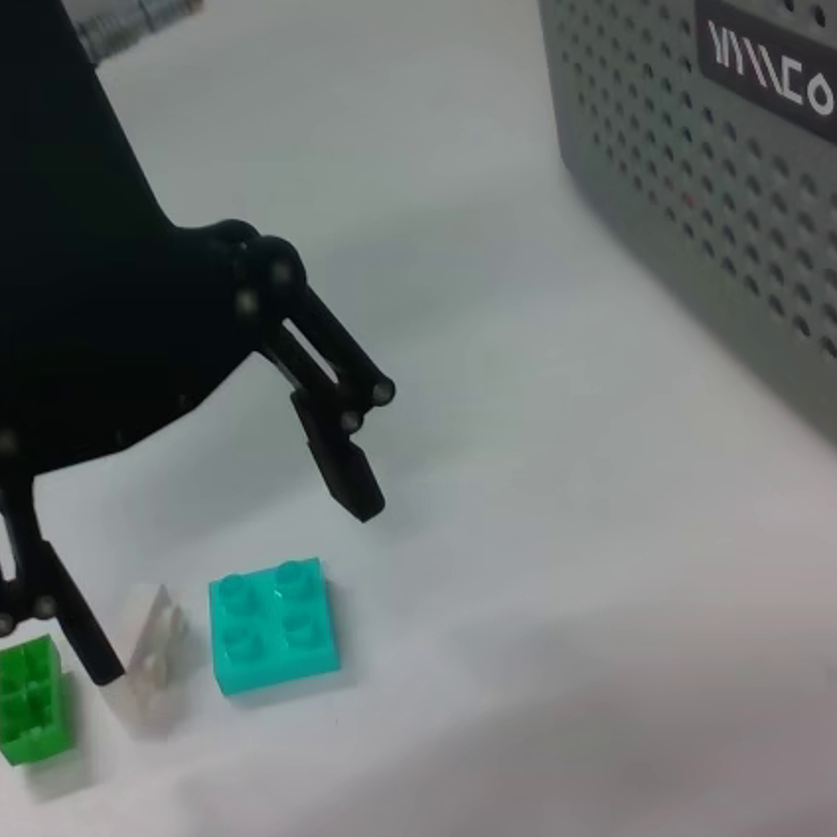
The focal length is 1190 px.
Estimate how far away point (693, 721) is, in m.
0.273
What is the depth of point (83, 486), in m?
0.392
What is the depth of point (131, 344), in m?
0.229
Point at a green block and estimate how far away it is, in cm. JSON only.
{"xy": [30, 707], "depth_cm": 31.3}
